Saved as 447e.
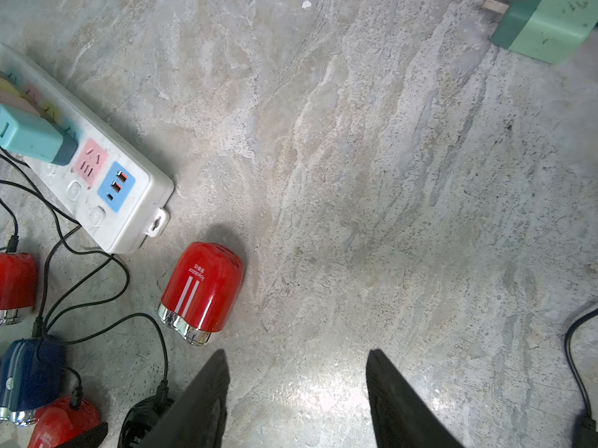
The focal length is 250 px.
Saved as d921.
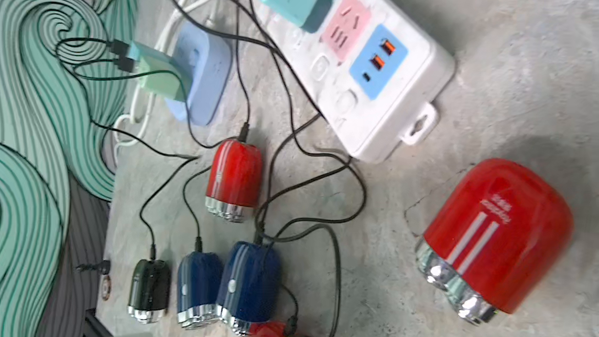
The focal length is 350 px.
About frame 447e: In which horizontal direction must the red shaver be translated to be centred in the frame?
right
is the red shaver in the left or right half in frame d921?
right
